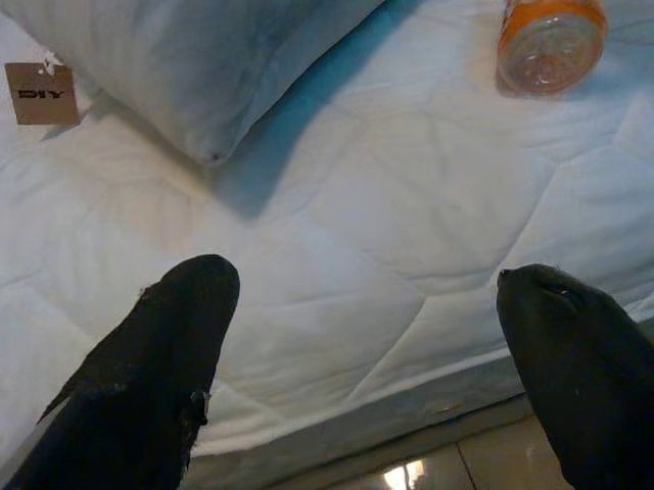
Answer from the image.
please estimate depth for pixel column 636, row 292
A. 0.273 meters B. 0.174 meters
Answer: A
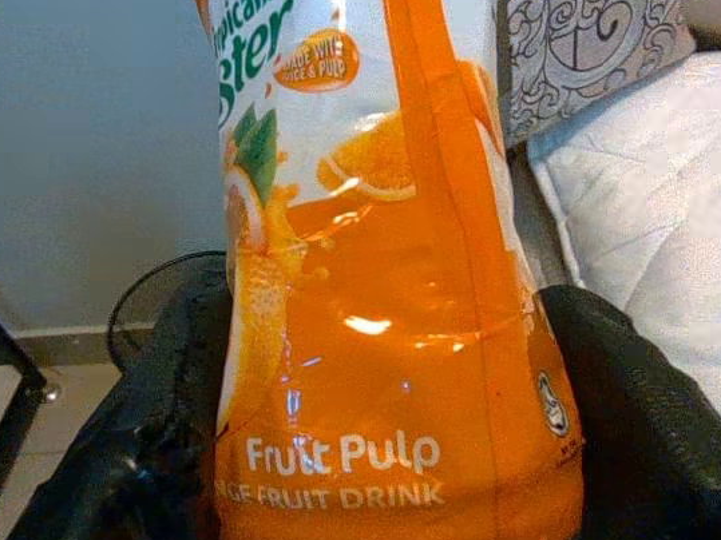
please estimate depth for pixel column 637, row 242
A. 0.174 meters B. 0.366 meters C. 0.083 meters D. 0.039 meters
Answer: B
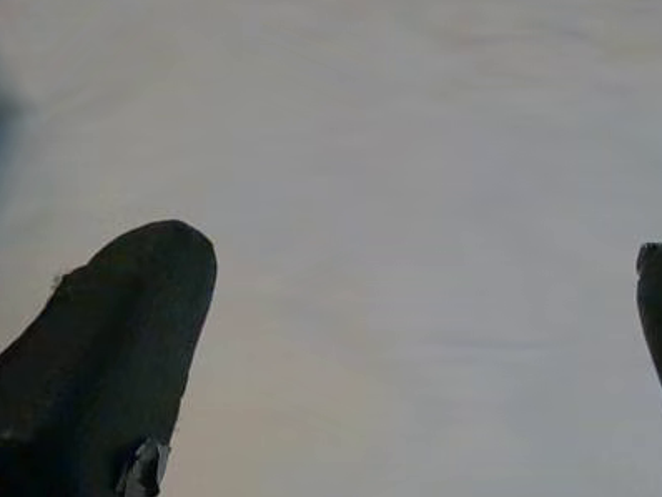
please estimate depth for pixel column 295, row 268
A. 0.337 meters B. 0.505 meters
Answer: A
